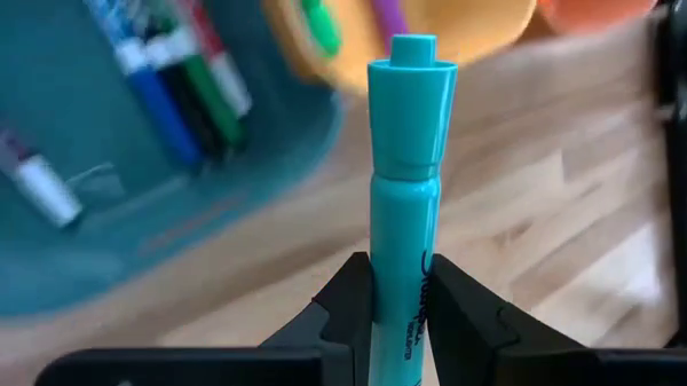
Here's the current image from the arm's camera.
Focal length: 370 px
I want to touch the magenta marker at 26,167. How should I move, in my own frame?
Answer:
Left 6.4 inches; up 0.7 inches; forward 2.5 inches.
